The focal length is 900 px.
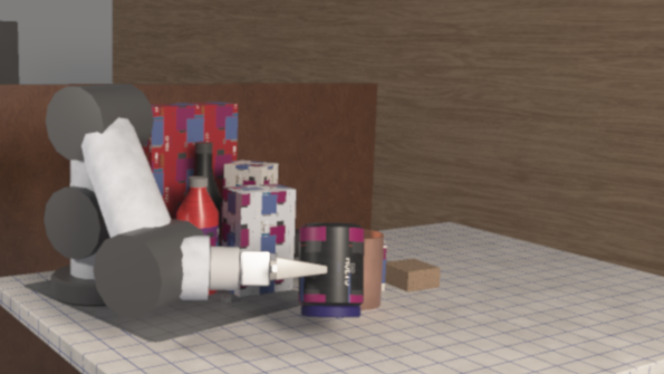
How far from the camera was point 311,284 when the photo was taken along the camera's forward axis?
1.181 m

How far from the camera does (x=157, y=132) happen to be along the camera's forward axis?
1457 mm

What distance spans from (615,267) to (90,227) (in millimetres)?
982

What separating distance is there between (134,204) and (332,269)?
0.278 m

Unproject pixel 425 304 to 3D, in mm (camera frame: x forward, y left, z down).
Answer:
(1422, -148, 185)

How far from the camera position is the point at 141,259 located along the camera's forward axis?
3.652 ft

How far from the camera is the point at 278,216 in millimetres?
1429

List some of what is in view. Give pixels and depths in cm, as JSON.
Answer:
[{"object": "jar", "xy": [339, 275], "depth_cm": 117.5}, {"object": "box", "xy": [412, 275], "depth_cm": 148.6}]

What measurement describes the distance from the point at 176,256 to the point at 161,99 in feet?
2.781

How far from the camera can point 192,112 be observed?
1505mm

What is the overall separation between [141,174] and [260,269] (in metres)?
0.223

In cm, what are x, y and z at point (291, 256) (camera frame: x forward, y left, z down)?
(145.5, 6.5, 11.2)

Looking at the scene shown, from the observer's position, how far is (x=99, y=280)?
3.766 ft

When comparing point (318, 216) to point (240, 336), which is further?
point (318, 216)

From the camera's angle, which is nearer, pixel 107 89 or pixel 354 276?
pixel 354 276

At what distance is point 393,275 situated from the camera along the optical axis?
1.516m

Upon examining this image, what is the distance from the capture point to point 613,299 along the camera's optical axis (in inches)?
58.84
